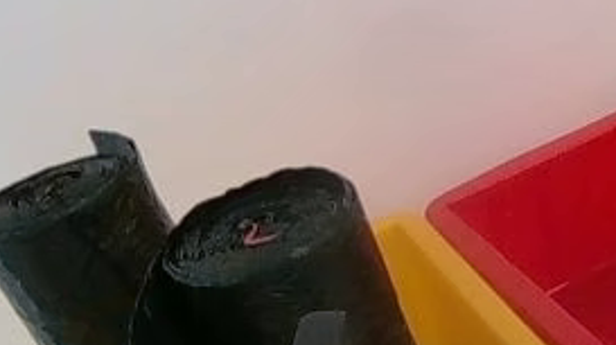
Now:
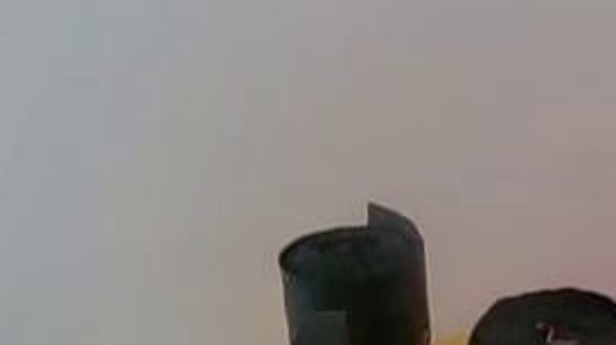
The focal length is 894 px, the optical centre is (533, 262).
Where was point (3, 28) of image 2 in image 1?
out of view
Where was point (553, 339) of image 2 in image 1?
[254, 237]
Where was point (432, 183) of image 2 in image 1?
[226, 93]
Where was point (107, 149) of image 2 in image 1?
out of view
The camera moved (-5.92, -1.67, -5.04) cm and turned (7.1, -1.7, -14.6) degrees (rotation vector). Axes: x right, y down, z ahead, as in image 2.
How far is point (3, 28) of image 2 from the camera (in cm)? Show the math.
In image 1: out of view, so can't triangulate
Estimated depth ≈ 38.8 cm
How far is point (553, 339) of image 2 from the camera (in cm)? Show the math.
In image 1: (254, 237)
Lens distortion: small
Without the rotation = (254, 237) rotated by (-7.1, 1.7, 14.6) degrees = (284, 281)
Shift in x = 284 − 553 = -269 px
Pixels from centre = 284 − 533 = -249 px
Depth = (focal length × move right − pixels from centre × move ahead) ÷ shift = (894 × (-5.92) − (-249) × (-5.04)) ÷ (-269) = (-5292.48 − 1254.96) ÷ (-269) = -6547.44 ÷ (-269) = 24.3 cm
